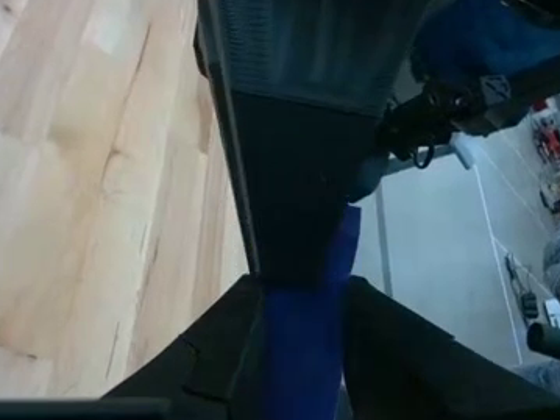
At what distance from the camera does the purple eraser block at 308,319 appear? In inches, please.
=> 4in
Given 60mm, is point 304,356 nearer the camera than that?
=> No
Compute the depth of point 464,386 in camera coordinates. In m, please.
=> 0.06m
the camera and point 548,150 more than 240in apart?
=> No
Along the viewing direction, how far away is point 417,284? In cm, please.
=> 229cm
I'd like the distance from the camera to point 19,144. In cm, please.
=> 30cm
